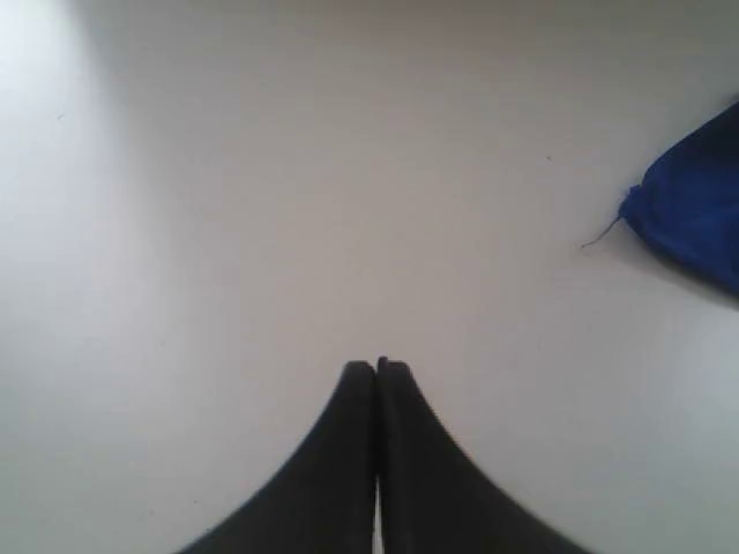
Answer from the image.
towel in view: yes
